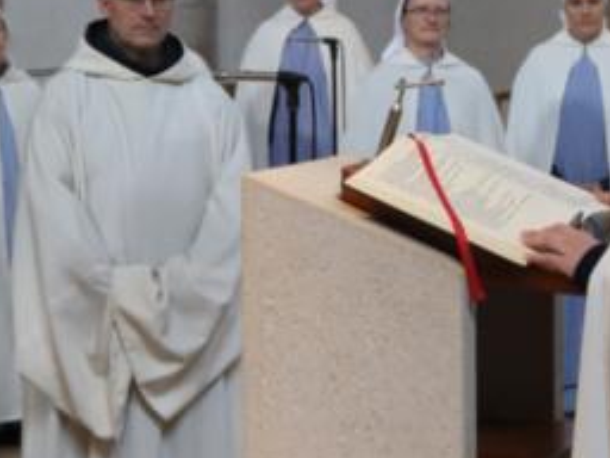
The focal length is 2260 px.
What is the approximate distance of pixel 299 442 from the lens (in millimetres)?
3370

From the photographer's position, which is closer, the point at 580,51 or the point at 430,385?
the point at 430,385

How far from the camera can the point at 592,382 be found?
3.33m

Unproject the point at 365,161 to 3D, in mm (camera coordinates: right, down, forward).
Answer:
(95, -106, 3553)

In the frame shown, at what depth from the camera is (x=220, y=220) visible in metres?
6.25

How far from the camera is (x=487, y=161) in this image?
3.49 metres

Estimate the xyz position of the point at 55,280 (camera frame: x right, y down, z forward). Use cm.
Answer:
(-69, 14, 622)

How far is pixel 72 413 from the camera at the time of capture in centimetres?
619

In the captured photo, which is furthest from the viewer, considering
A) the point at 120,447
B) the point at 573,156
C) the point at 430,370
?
the point at 573,156

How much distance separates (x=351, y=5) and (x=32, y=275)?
11.9m

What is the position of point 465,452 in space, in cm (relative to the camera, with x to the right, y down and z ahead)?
(23, 32, 326)

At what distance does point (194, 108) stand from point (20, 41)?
1269 cm

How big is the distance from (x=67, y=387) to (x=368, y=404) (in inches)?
117

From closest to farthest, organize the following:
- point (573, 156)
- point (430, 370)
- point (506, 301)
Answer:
point (430, 370) → point (506, 301) → point (573, 156)

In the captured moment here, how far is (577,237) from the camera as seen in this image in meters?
3.27

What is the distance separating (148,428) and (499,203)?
308 cm

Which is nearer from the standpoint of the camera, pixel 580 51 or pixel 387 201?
pixel 387 201

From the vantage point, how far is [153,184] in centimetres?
631

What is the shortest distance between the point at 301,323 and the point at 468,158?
1.21 ft

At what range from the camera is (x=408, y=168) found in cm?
337

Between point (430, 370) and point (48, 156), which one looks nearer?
point (430, 370)

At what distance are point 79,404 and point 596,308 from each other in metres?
3.08

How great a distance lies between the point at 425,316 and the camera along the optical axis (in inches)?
128
